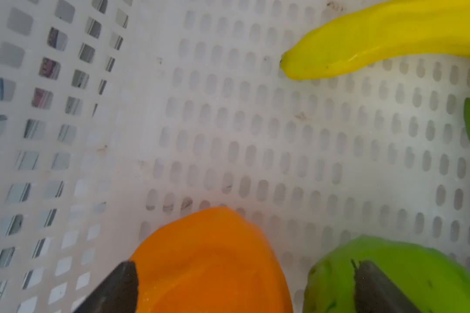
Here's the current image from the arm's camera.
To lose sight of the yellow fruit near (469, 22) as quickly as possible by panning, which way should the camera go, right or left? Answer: left
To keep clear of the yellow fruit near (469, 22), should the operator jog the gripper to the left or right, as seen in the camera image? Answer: left
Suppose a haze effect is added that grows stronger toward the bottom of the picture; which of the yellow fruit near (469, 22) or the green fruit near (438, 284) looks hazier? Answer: the green fruit
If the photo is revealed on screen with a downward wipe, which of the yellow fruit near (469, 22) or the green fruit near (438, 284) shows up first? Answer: the yellow fruit
